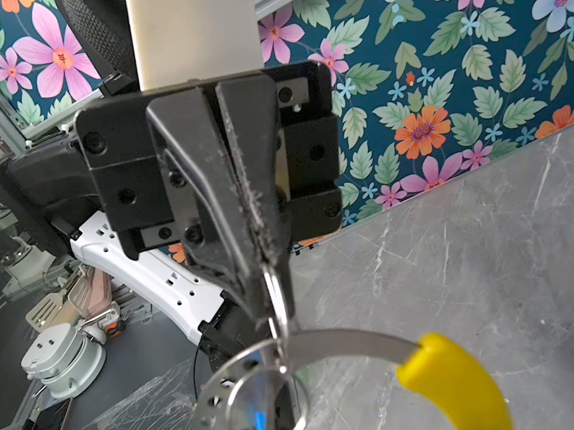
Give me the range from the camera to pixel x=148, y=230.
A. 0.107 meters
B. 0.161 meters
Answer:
B.
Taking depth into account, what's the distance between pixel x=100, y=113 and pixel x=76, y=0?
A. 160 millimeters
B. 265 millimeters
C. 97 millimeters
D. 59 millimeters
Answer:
C.
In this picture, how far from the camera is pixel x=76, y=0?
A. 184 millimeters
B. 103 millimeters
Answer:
A.
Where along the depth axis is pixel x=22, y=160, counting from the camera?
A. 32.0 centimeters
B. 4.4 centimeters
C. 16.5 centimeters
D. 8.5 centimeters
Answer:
A.
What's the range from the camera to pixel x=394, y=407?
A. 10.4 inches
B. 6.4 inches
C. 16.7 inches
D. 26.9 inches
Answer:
C.
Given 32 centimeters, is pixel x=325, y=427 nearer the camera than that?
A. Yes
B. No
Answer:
B.
